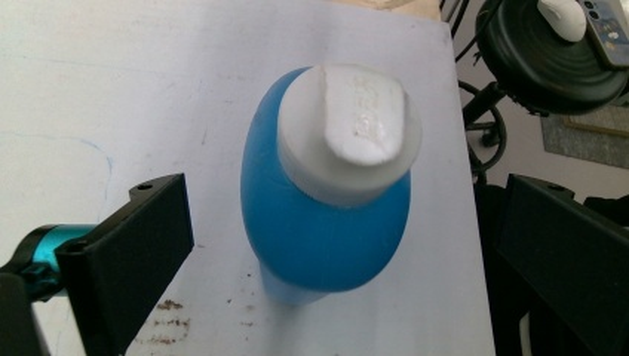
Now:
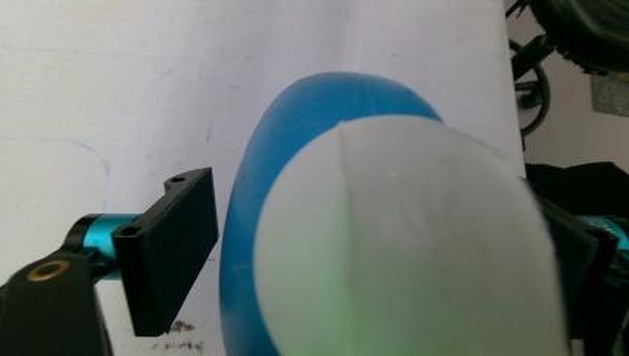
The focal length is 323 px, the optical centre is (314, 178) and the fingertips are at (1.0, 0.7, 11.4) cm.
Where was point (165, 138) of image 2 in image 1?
[165, 141]
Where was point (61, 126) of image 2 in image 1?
[70, 126]
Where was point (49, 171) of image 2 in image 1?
[56, 164]
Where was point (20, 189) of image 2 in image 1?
[26, 179]
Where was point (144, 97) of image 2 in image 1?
[148, 105]
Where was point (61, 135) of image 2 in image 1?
[69, 134]
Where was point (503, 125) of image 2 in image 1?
[454, 141]
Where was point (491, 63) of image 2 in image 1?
[444, 94]
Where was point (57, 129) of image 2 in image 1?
[66, 128]
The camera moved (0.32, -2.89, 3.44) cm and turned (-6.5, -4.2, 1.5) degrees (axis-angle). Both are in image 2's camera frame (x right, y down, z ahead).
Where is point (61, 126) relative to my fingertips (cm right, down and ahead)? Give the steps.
In image 1: (70, 126)
Lens distortion: small
Corrected for the turn = (70, 126) rotated by (6.5, 4.2, -1.5) degrees = (99, 97)
Disparity in x = 99 - 61 = 38 px
Pixels from centre = 99 - 314 = -215 px
Depth = (focal length * move right - pixels from centre * move ahead) / disparity = (323 * 0.32 - (-215) * 3.44) / 38 = (103.36 - (-739.6)) / 38 = 842.96 / 38 = 22.2 cm
Right of the camera ≈ -17.6 cm
Down from the camera ≈ -3.6 cm
Offset = (right, down, depth) - fingertips = (-17.6, -3.6, 22.2) - (1.0, 0.7, 11.4) = (-18.6, -4.3, 10.8) cm
Would closing now pinch that exact spot? no
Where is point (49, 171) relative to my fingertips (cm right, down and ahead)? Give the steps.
In image 1: (56, 164)
Lens distortion: small
Corrected for the turn = (56, 164) rotated by (6.5, 4.2, -1.5) degrees = (90, 135)
Disparity in x = 90 - 49 = 41 px
Pixels from centre = 90 - 314 = -224 px
Depth = (focal length * move right - pixels from centre * move ahead) / disparity = (323 * 0.32 - (-224) * 3.44) / 41 = (103.36 - (-770.56)) / 41 = 873.92 / 41 = 21.3 cm
Right of the camera ≈ -17.7 cm
Down from the camera ≈ -0.5 cm
Offset = (right, down, depth) - fingertips = (-17.7, -0.5, 21.3) - (1.0, 0.7, 11.4) = (-18.7, -1.2, 9.9) cm
Would closing now pinch that exact spot? no
